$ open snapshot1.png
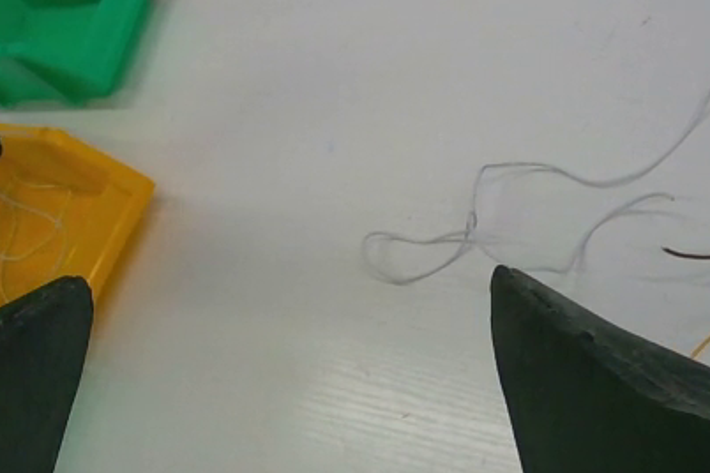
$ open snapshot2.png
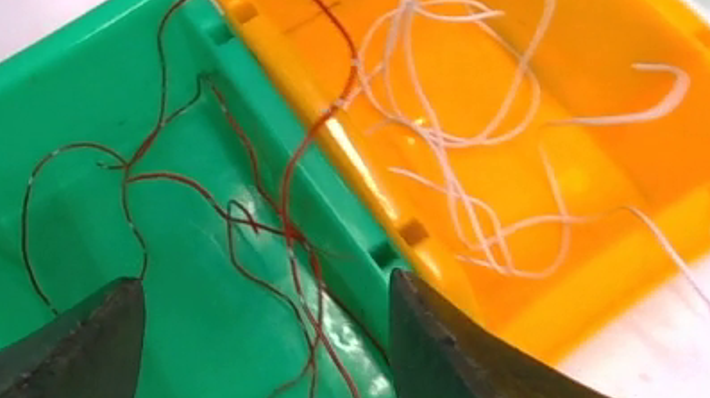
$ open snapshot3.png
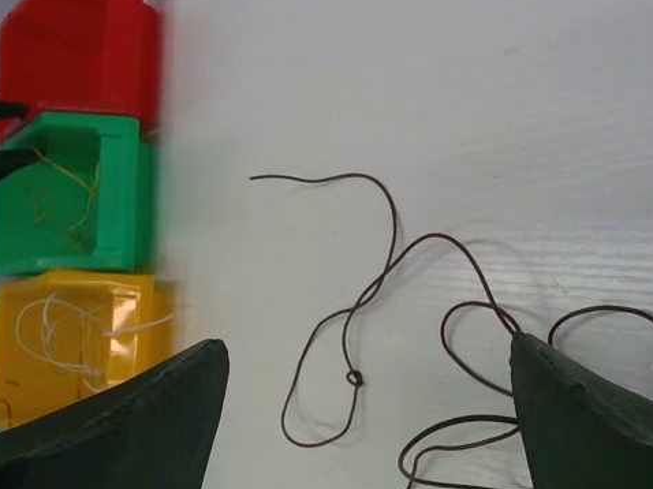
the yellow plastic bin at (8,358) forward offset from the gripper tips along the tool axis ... 16 cm
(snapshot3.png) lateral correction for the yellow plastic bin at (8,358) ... 32 cm to the left
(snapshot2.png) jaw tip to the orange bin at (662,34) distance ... 16 cm
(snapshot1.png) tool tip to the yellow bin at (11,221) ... 44 cm
